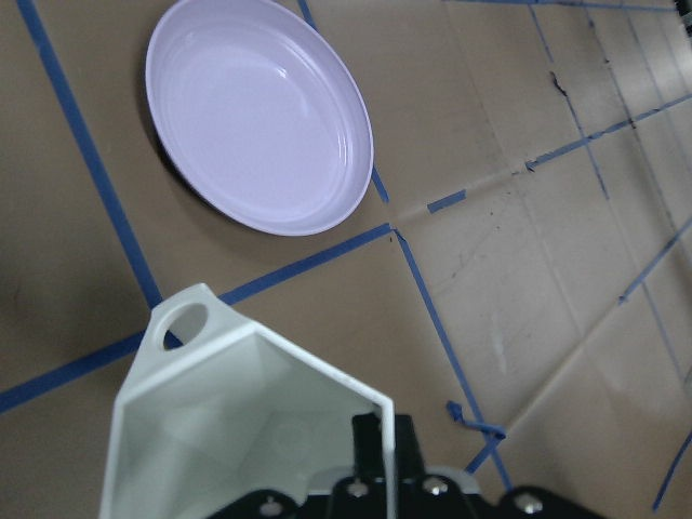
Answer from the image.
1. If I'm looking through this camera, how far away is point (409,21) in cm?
57.5 cm
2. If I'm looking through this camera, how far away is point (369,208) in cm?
46.6 cm
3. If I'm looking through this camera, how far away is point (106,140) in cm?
32.7 cm
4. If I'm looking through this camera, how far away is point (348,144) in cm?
45.1 cm
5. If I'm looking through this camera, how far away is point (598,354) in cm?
67.1 cm
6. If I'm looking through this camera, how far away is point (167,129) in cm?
34.2 cm
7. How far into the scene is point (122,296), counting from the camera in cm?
31.3 cm
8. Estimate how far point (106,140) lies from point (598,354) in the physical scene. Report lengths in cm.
63.5 cm
